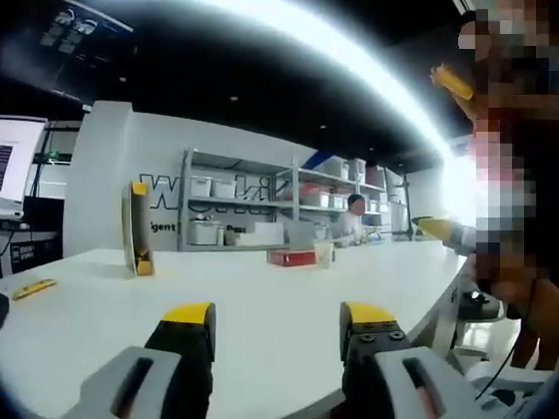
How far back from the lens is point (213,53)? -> about 1772 mm
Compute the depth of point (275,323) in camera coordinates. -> about 279 mm
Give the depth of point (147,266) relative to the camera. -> about 460 mm
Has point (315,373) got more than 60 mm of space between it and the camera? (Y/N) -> Y
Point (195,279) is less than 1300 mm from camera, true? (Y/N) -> Y
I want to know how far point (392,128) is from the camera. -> about 3220 mm
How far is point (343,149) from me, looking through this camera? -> about 4013 mm
